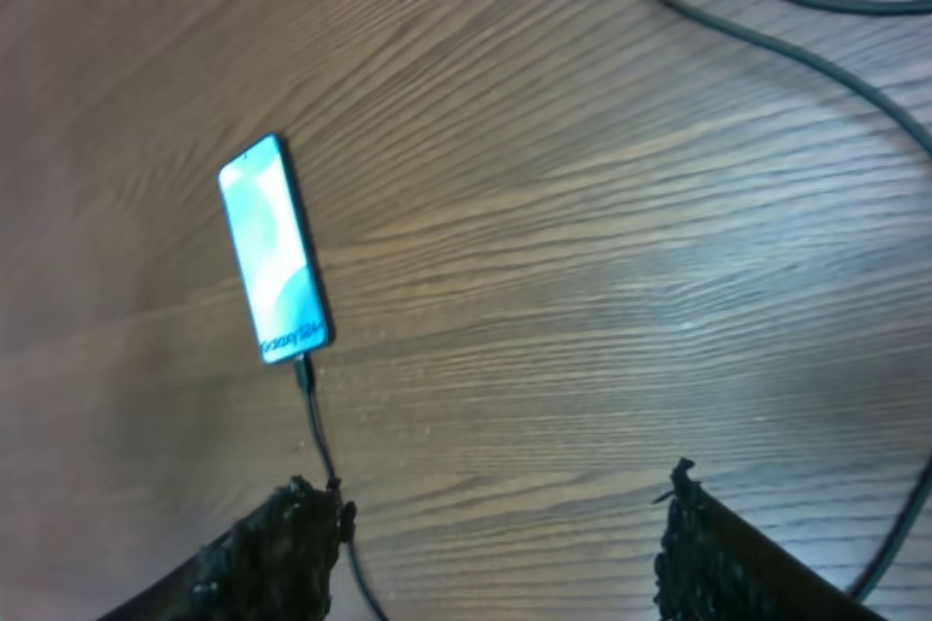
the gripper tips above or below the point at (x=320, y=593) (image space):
above
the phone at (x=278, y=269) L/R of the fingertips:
left
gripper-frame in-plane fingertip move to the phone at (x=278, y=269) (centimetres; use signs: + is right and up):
[-16.7, -7.2]
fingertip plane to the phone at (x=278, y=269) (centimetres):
30.7
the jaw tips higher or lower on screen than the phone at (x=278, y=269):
lower
